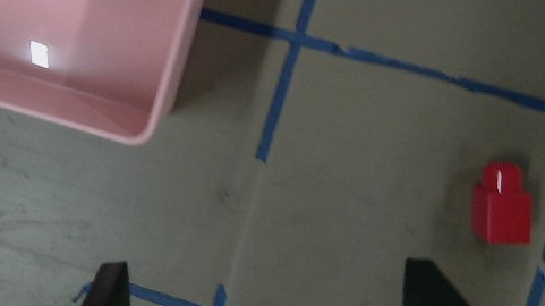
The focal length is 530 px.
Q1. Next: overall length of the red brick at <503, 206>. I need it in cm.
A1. around 6.0cm

